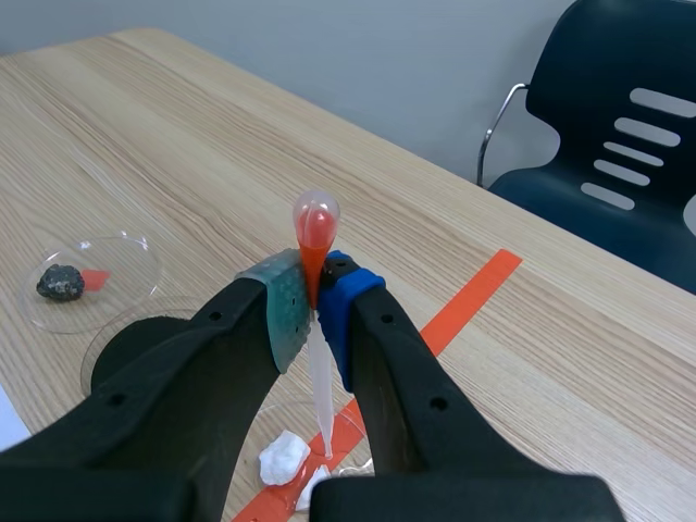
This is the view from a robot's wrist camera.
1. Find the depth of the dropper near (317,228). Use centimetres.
9 centimetres.
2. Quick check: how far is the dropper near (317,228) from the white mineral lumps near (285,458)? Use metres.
0.17 metres.
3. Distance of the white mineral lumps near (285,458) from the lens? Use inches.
9 inches.
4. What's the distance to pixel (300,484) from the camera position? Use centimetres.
21 centimetres.
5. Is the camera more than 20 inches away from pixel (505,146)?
Yes.
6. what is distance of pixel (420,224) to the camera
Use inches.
15 inches.
